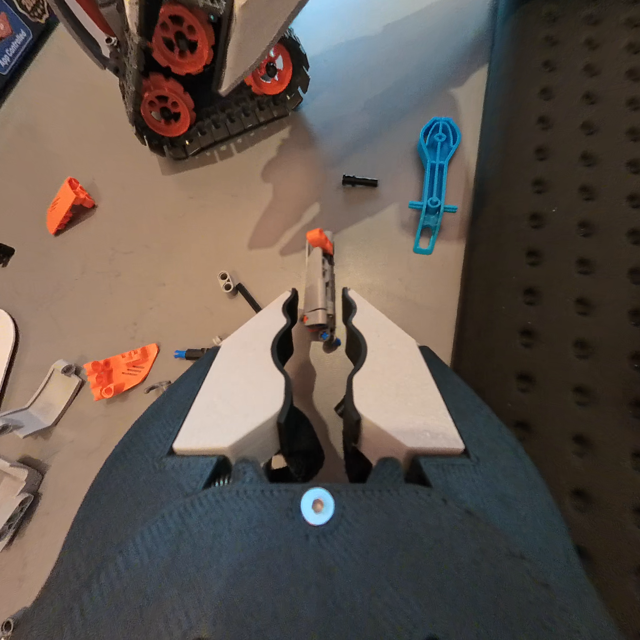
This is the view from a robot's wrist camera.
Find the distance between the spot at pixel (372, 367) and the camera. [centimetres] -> Roughly 8.5cm.
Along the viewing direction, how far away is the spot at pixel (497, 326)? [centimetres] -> The depth is 13.5cm.
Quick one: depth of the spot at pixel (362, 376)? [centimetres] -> It's about 8.1cm away.
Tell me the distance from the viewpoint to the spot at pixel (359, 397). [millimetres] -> I'd say 75mm.
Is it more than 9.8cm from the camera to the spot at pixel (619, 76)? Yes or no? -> yes
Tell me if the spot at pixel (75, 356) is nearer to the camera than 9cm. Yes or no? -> no
